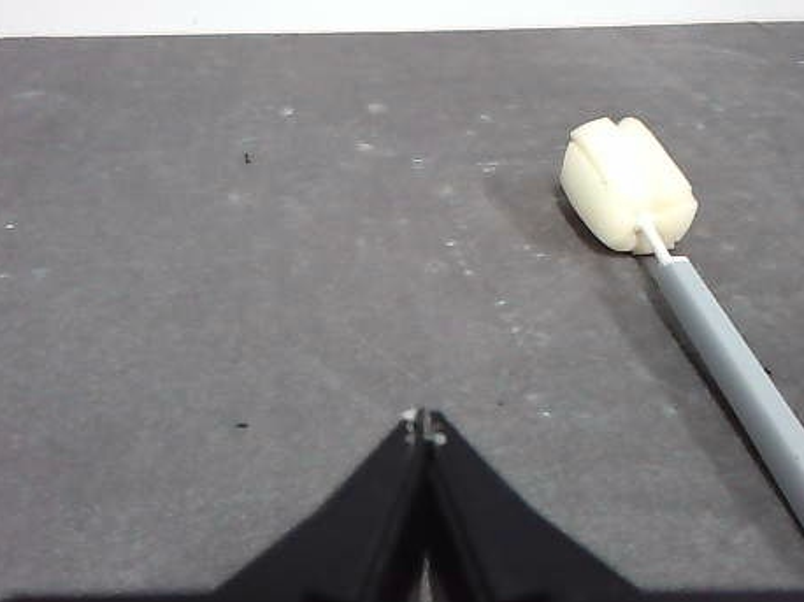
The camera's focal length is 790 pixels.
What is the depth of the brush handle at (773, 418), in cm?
27.4
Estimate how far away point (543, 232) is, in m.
0.438
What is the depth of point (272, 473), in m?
0.281
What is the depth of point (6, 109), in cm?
56.2
